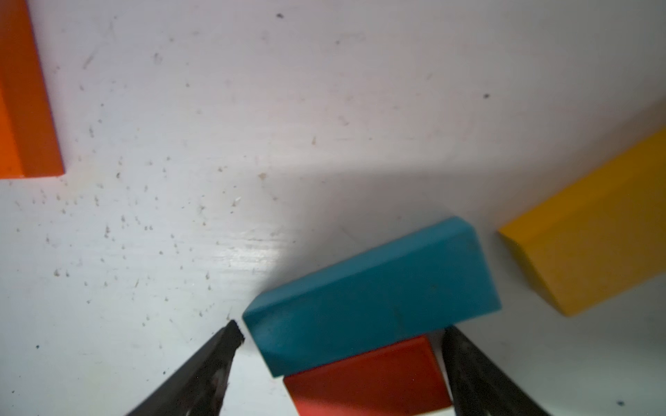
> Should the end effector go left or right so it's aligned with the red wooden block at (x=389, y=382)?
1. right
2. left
1
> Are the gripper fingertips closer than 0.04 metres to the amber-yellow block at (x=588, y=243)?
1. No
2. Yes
1
